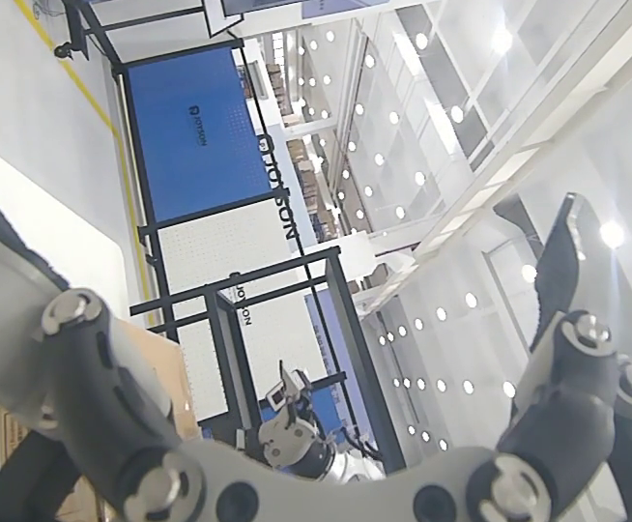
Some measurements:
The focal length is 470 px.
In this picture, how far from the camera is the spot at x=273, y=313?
135.5 in
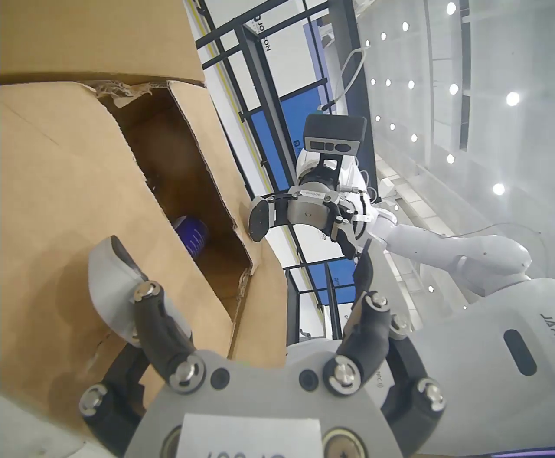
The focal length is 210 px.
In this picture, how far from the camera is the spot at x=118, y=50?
5.1 in
